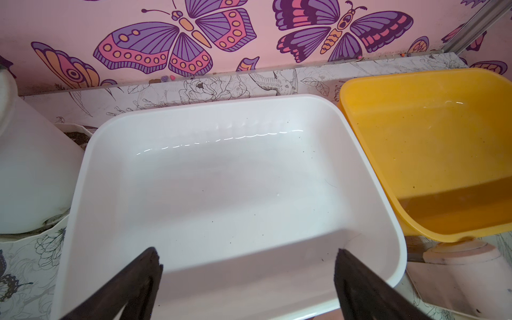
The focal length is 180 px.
- Sideways, where's the pink sharpener @ (457, 257) compared to the fingertips?
[A] left: 219 mm [B] right: 219 mm
- [B]
